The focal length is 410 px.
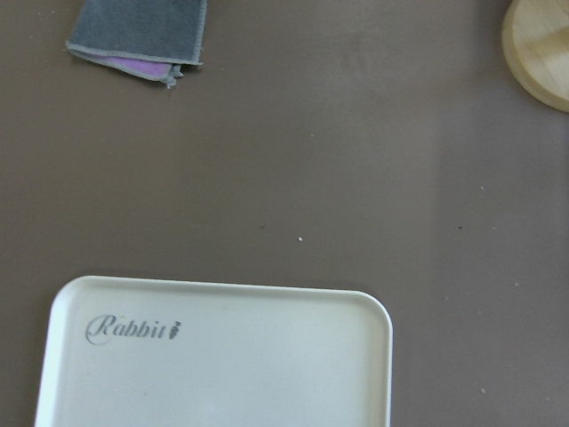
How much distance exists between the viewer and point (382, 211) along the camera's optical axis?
15.31 inches

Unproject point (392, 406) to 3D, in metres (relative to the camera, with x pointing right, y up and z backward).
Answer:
(0.094, -0.171, -0.362)

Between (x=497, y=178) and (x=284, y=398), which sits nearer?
(x=284, y=398)

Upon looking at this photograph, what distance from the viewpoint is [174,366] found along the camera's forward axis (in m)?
0.372

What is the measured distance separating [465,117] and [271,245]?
0.225m

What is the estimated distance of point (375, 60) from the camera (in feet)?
1.353

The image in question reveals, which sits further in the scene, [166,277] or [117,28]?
[117,28]

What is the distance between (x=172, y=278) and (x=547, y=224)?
35.3 cm

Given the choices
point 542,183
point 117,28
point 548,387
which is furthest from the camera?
point 117,28

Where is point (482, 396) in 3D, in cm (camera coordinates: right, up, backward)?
(17.3, -16.2, -36.1)

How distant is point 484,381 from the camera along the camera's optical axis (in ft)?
1.192

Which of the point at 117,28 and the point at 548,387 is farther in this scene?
the point at 117,28

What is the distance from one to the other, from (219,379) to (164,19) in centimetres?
35.5

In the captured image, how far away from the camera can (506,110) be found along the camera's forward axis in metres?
0.400

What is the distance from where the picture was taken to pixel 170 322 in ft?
1.240

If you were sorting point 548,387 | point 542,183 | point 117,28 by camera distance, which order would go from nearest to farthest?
1. point 548,387
2. point 542,183
3. point 117,28

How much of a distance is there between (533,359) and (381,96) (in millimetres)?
279

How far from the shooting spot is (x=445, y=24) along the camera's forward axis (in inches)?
16.38

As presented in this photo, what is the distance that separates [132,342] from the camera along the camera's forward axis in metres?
0.376

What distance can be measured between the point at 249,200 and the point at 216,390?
0.175 metres

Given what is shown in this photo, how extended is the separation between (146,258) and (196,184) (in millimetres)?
85

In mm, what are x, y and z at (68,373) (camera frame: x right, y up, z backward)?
(-198, -147, -374)

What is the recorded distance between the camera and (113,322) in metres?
0.379
